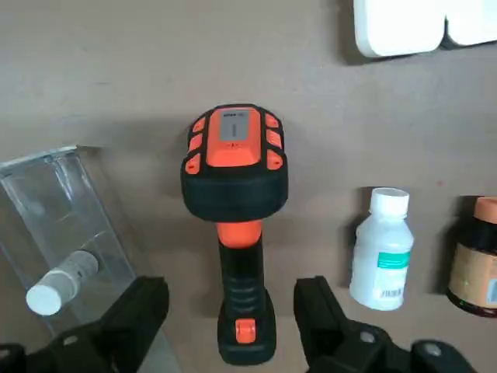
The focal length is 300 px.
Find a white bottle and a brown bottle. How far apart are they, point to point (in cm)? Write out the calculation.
White bottle: at (381, 249), depth: about 24.3 cm
Brown bottle: at (474, 269), depth: about 25.4 cm
Offset across the image: about 8.7 cm
Depth offset = 25.4 - 24.3 = 1.1 cm
Total distance = sqrt(offset across the image^2 + depth offset^2) = sqrt(8.7^2 + 1.1^2) = 8.8 cm
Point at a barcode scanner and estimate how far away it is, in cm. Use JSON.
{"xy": [236, 193], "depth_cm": 16.6}
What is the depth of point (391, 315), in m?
0.305
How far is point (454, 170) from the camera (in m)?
0.266
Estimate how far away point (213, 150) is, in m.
0.181
